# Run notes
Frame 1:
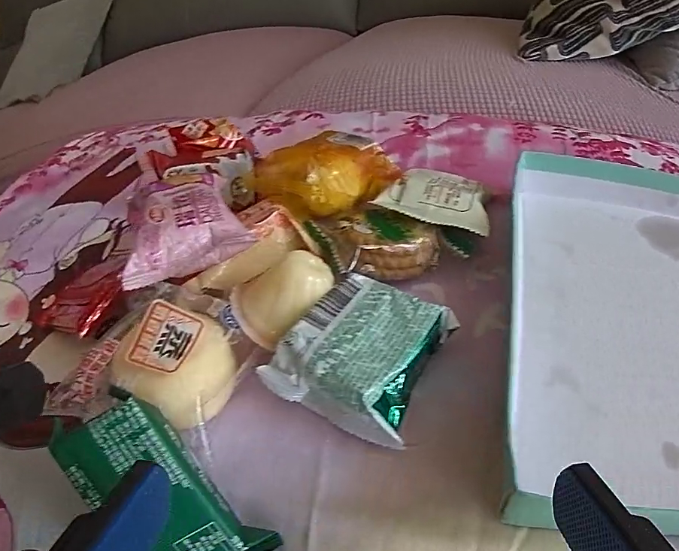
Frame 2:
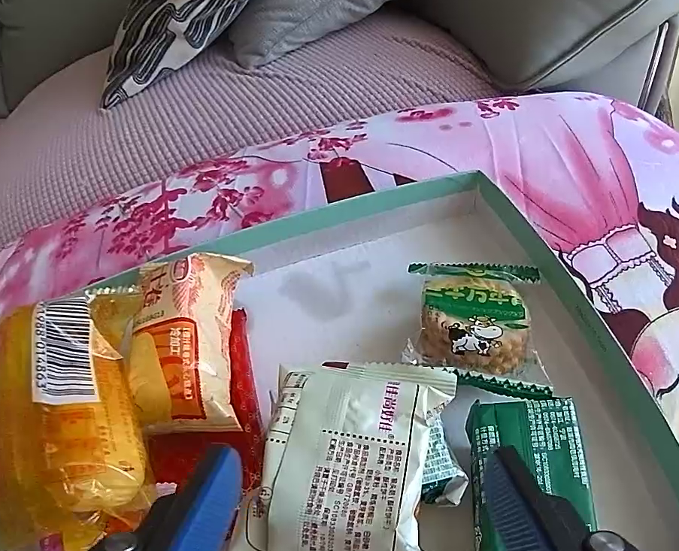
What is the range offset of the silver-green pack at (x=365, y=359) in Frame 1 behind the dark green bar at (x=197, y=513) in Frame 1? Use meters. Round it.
about 0.04m

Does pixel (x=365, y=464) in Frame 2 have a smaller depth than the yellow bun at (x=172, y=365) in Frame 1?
yes

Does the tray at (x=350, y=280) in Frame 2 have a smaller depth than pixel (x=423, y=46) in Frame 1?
yes

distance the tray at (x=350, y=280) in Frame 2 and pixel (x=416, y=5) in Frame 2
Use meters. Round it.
about 0.42m

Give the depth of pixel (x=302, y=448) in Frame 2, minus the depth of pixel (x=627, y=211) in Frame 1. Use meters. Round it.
-0.13m

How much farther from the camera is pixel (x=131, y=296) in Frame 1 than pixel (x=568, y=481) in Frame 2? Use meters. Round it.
0.07m

